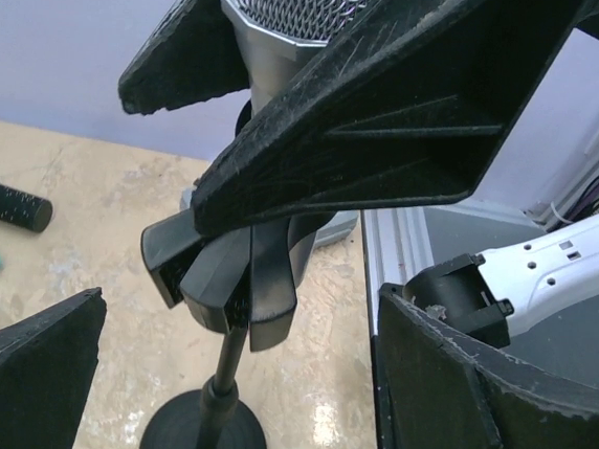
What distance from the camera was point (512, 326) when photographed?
0.36 metres

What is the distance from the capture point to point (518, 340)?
541mm

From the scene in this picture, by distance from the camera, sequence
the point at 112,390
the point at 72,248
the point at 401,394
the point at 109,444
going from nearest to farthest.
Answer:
the point at 401,394
the point at 109,444
the point at 112,390
the point at 72,248

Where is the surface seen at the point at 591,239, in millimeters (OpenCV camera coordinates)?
(223, 11, 360)

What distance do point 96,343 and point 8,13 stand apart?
1.831ft

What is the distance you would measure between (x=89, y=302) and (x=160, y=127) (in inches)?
21.26

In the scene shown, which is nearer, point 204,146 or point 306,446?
point 306,446

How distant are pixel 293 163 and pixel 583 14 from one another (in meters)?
0.07

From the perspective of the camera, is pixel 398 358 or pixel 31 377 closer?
pixel 31 377

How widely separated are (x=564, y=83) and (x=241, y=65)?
0.56m

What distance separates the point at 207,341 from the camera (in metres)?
0.45

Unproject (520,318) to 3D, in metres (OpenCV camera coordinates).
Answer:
(0.171, 0.073, 0.361)

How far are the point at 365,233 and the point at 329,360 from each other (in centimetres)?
19.5

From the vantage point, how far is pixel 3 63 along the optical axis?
55.7 cm

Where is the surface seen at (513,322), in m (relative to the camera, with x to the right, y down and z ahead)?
(0.166, 0.077, 0.361)

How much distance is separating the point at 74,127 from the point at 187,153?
16.4 centimetres

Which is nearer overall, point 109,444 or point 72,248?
point 109,444

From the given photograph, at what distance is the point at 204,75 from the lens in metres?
0.15

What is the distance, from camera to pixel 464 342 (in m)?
0.11

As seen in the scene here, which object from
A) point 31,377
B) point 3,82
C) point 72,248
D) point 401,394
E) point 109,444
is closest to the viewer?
point 31,377

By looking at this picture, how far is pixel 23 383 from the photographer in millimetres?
90

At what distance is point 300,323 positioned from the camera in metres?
0.49

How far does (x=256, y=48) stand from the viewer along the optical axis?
4.36 inches
